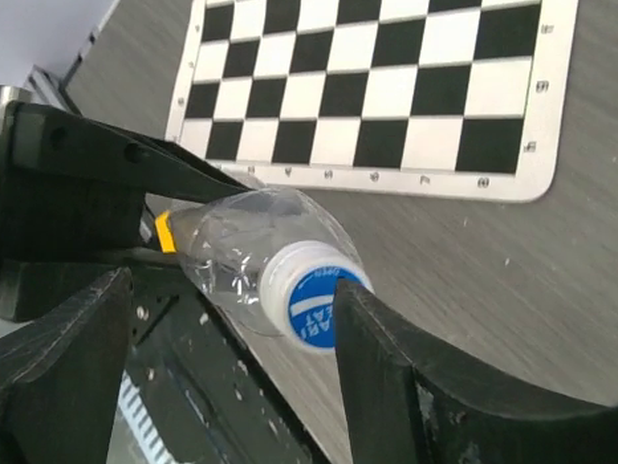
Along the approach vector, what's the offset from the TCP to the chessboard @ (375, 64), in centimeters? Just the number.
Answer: 27
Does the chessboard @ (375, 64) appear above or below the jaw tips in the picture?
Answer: above
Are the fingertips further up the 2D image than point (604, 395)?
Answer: yes
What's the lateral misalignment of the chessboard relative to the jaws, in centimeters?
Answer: right: 10
